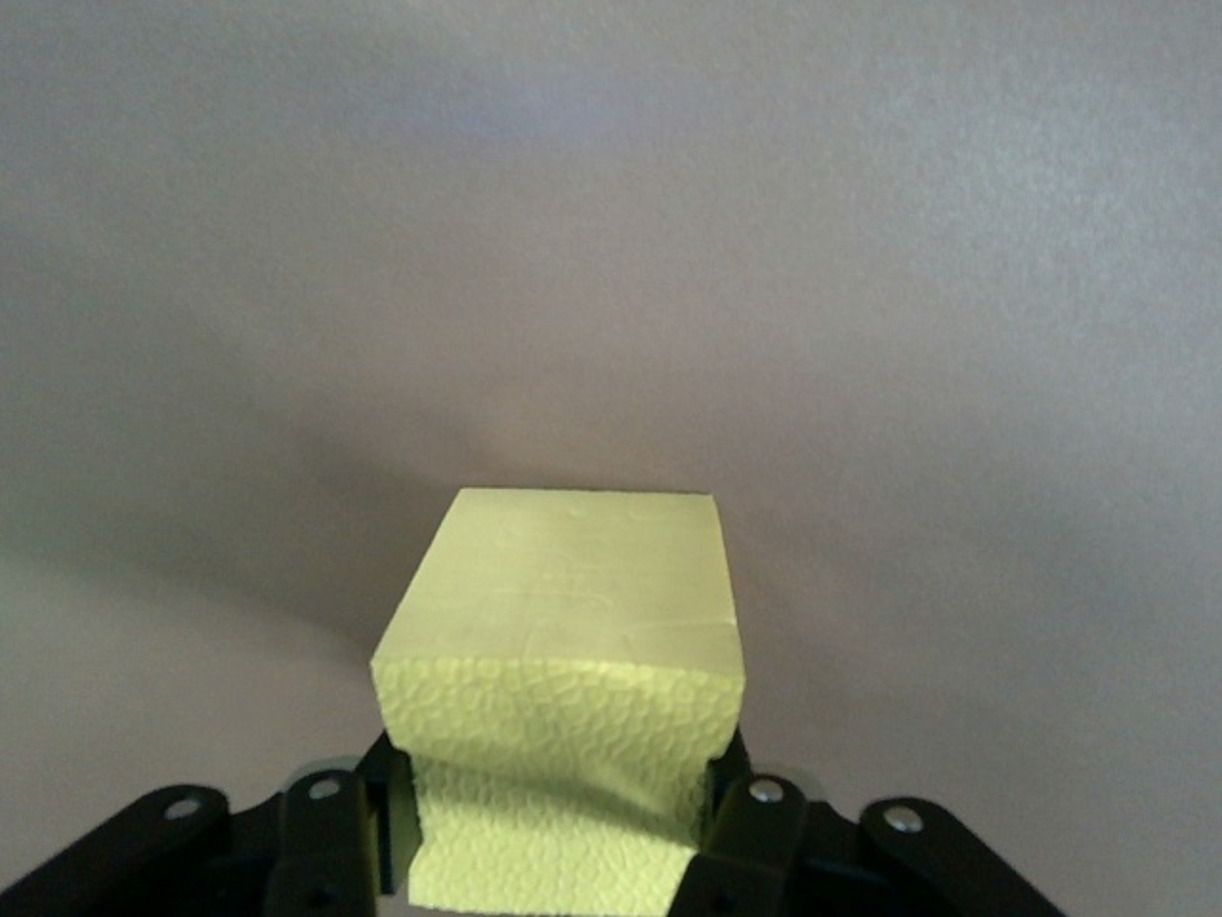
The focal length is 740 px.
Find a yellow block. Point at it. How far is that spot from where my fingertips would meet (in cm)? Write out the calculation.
Where the fingertips would meet: pixel (570, 746), depth: about 16.4 cm
Yellow block: pixel (558, 660), depth: about 11.4 cm
Ahead = object depth - fingertip depth = 11.4 - 16.4 = -5.0 cm
Right of the fingertips: about 0.1 cm
Down from the fingertips: about -3.2 cm
Straight-line distance = sqrt(ahead^2 + right^2 + down^2) = sqrt((-5.0)^2 + 0.1^2 + (-3.2)^2) = 5.9 cm
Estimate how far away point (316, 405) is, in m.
0.167
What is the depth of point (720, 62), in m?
0.137
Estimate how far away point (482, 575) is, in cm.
13.5
